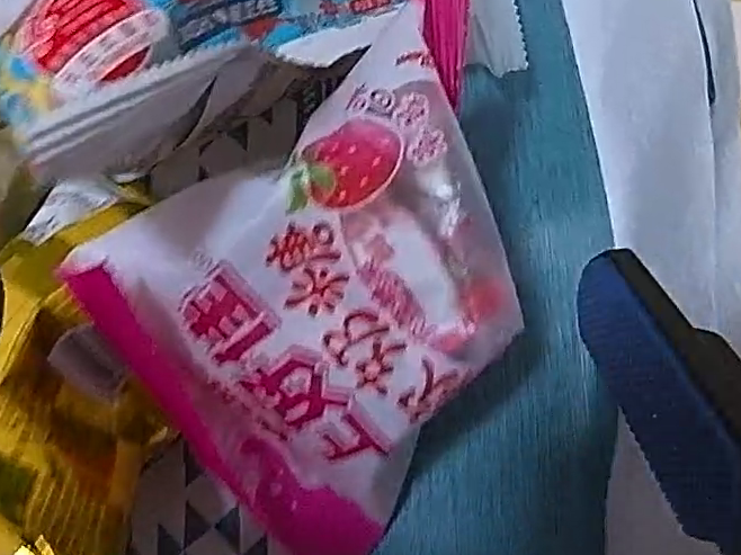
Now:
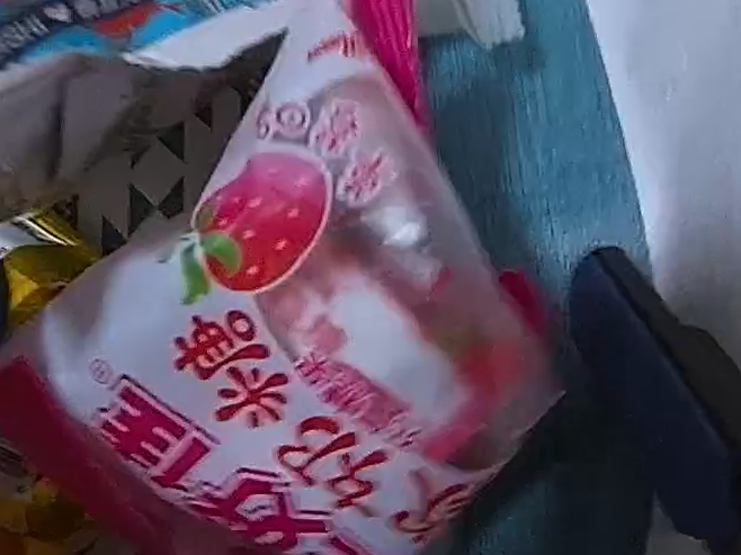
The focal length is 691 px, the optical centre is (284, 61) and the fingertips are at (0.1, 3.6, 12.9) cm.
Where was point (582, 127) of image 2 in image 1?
[566, 141]
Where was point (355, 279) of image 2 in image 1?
[405, 216]
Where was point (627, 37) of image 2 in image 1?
[603, 73]
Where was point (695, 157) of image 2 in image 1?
[650, 166]
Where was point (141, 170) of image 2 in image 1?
[207, 155]
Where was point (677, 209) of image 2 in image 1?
[636, 207]
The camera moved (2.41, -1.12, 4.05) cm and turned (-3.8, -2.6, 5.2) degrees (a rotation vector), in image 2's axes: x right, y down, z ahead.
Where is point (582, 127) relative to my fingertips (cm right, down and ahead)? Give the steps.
In image 1: (566, 141)
Lens distortion: noticeable, but triangulation still works here
Without the rotation = (566, 141) rotated by (3.8, 2.6, -5.2) degrees = (606, 68)
Shift in y = 68 − 127 = -59 px
Pixels from centre = 68 − 61 = 7 px
Depth = (focal length × move down − pixels from centre × move ahead) / shift = (691 × (-1.12) − 7 × 4.05) / (-59) = (-773.92 − 28.35) / (-59) = -802.27 / (-59) = 13.6 cm
Right of the camera ≈ 6.3 cm
Down from the camera ≈ 1.4 cm
Offset = (right, down, depth) − fingertips = (6.3, 1.4, 13.6) − (0.1, 3.6, 12.9) = (6.2, -2.2, 0.7) cm
Between the fingers? no
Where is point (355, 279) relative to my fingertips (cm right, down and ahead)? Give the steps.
In image 1: (405, 216)
Lens distortion: small
Without the rotation = (405, 216) rotated by (3.8, 2.6, -5.2) degrees = (447, 157)
Shift in y = 157 − 279 = -122 px
Pixels from centre = 157 − 61 = 96 px
Depth = (focal length × move down − pixels from centre × move ahead) / shift = (691 × (-1.12) − 96 × 4.05) / (-122) = (-773.92 − 388.8) / (-122) = -1162.72 / (-122) = 9.5 cm
Right of the camera = (x − centre x) × depth / focal length = (355 − 284) × 9.5 / 691 = 1.0 cm
Down from the camera = (y − centre y) × depth / focal length = (279 − 61) × 9.5 / 691 = 3.0 cm
Offset = (right, down, depth) − fingertips = (1.0, 3.0, 9.5) − (0.1, 3.6, 12.9) = (0.9, -0.6, -3.4) cm
Between the fingers? maybe
